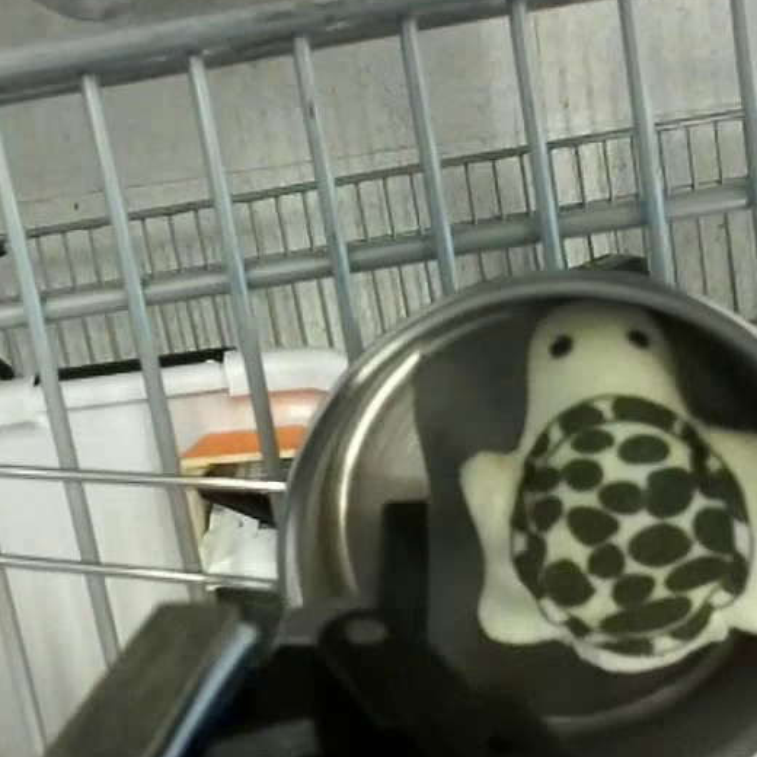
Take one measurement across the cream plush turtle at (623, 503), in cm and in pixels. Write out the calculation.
Real span: about 6.4 cm
Opposite edges: (581, 301), (658, 667)
Apparent span = sqrt((658 - 581)^2 + (667 - 301)^2) = 374 px
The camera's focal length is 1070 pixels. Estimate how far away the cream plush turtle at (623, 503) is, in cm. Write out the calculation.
Distance = focal length * real span / apparent span = 1070 * 6.4 / 374 = 18.3 cm
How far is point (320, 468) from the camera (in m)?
0.185
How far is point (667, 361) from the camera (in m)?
0.182
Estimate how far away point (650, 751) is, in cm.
19.4
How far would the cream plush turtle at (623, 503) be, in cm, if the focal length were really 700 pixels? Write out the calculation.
Distance = focal length * real span / apparent span = 700 * 6.4 / 374 = 12.0 cm
